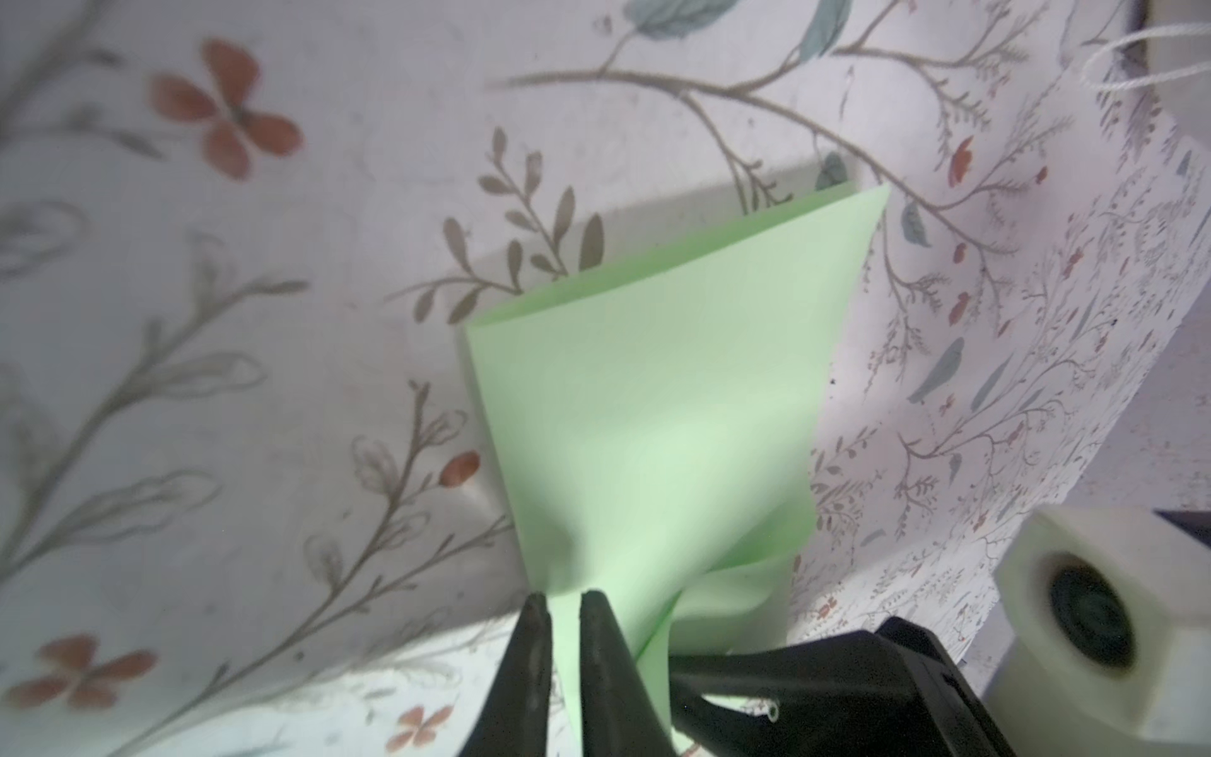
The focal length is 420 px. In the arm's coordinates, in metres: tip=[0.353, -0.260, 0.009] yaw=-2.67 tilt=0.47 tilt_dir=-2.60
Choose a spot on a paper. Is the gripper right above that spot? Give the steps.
Paper: pixel (656, 393)
Going straight down, the gripper lands at: (550, 589)
Error right in the picture ~ 0.025 m
Error up in the picture ~ 0.043 m
Picture right, in the arm's axes = (cos(yaw), sin(yaw)) = (cos(-2.67), sin(-2.67)) = (-0.891, -0.454)
Picture up, in the arm's axes = (-sin(yaw), cos(yaw)) = (0.454, -0.891)
Move = error right * picture right + error up * picture up = 0.025 * (-0.891, -0.454) + 0.043 * (0.454, -0.891) = (-0.003, -0.050) m
Target = tip + move = (0.353, -0.260) + (-0.003, -0.050) = (0.350, -0.310) m
Distance to move = sqrt((-0.003)**2 + (-0.050)**2) = 0.050 m
Lined up (within 0.02 m)? 0.050 >= 0.02, so no
